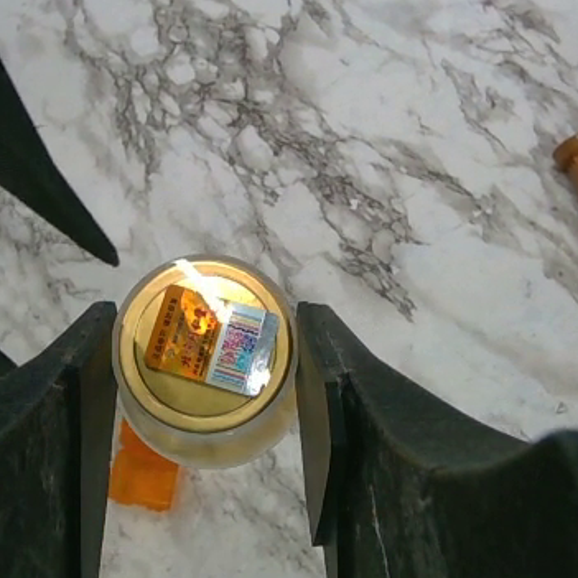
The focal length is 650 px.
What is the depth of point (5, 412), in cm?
8.4
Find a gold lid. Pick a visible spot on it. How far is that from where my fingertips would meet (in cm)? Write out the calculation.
Where the fingertips would meet: at (210, 313), depth ≈ 14.9 cm
Gold lid: at (188, 404), depth ≈ 13.0 cm
Forward = object depth - fingertip depth = 13.0 - 14.9 = -1.9 cm
Right of the fingertips ≈ -0.4 cm
Down from the fingertips ≈ 1.6 cm
Distance = √(forward² + right² + down²) = √((-1.9)² + (-0.4)² + 1.6²) = 2.5 cm
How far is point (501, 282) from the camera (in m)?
0.43
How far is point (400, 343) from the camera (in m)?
0.41
